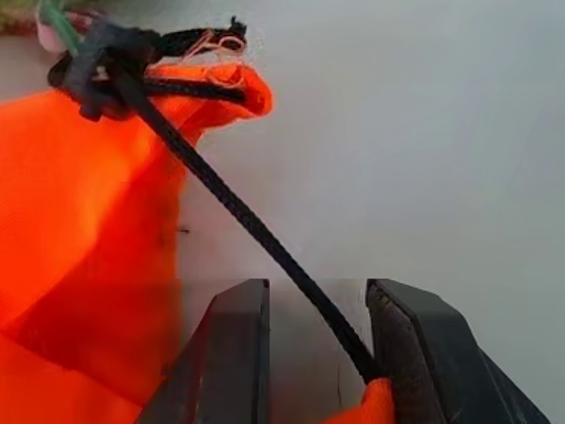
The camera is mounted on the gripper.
how far away is pixel column 58, row 371 from pixel column 137, row 200
(in cm)
Answer:
3.2cm
Check the photo: how much farther is pixel column 181, row 241 than pixel column 427, row 389 (cm)?
Answer:
4.0cm
How far is pixel column 181, row 241 from pixel column 105, row 220 (cm)?
Answer:
1.5cm
Can you tell how far pixel column 137, row 200 is from the camera (cm)?
Answer:
10.2cm
Would you say pixel column 105, row 220 lies more than 20cm from where the camera is?
Answer:
no
Checking: how far is pixel column 209, row 174 from my camera right now (cm)?
Answer:
9.9cm
Quick one: depth of pixel column 58, row 371 (cm)?
Answer:
8.3cm
What's the depth to pixel column 143, row 238 (cm)?
Answer:
10.1cm
